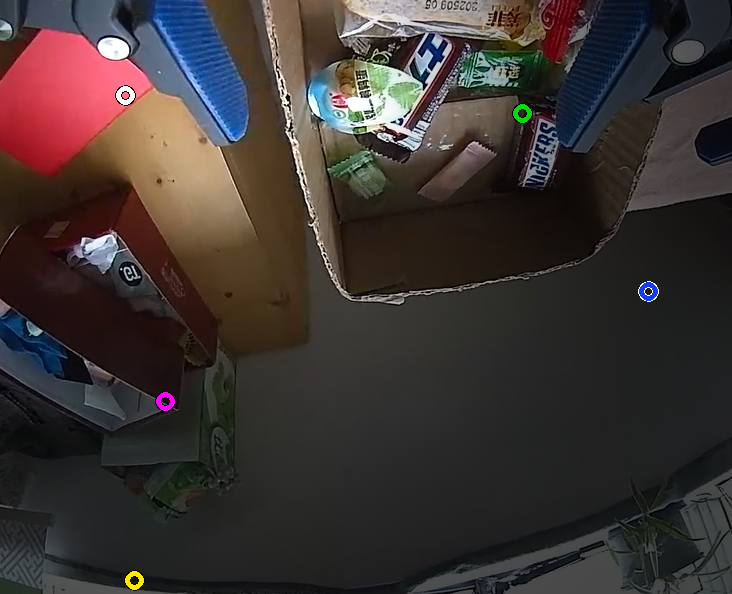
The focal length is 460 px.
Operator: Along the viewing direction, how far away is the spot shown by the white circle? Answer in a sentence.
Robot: In this image, the depth of the spot shown by the white circle is roughly 40.7 cm.
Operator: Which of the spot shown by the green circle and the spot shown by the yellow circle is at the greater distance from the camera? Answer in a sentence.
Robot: For the spot shown by the green circle versus the spot shown by the yellow circle, the deeper object is the spot shown by the yellow circle.
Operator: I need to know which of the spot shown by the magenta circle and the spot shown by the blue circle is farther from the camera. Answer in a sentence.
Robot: Between the spot shown by the magenta circle and the spot shown by the blue circle, the greater distance from the camera belongs to the spot shown by the blue circle.
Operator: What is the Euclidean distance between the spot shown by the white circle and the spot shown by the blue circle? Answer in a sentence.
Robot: From the spot shown by the white circle to the spot shown by the blue circle it is 88.6 cm.
